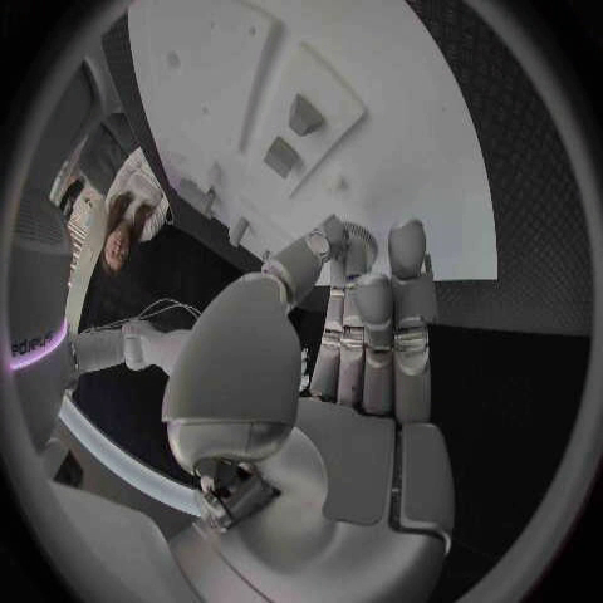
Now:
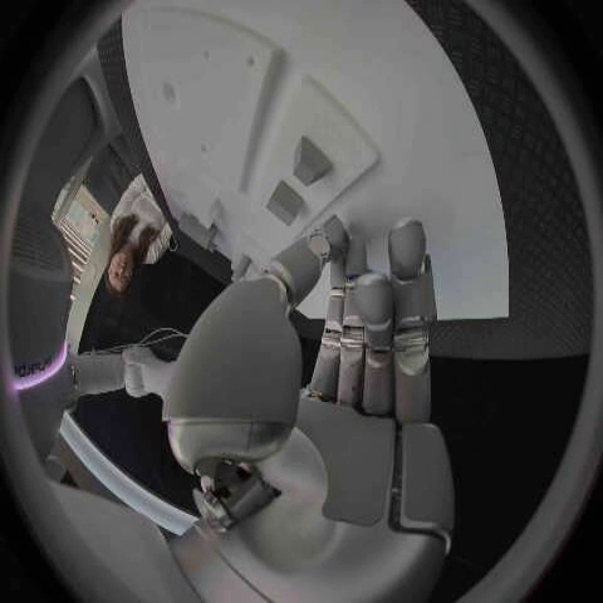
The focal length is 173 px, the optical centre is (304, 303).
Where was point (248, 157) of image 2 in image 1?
[247, 117]
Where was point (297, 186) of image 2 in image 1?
[292, 140]
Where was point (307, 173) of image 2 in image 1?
[301, 124]
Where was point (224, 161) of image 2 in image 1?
[224, 122]
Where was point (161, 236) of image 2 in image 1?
[157, 212]
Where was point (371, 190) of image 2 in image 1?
[360, 144]
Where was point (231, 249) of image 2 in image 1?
[229, 213]
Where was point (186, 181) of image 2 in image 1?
[186, 145]
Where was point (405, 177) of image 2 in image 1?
[391, 131]
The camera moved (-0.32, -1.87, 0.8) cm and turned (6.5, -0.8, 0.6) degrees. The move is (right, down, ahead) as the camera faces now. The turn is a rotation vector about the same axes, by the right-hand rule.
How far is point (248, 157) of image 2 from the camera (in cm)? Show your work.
Same point in image 1: (247, 117)
Lens distortion: too large to triangulate
Estimated depth ≈ 10.7 cm
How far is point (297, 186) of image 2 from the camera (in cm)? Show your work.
Same point in image 1: (292, 140)
Lens distortion: too large to triangulate
Estimated depth ≈ 10.9 cm
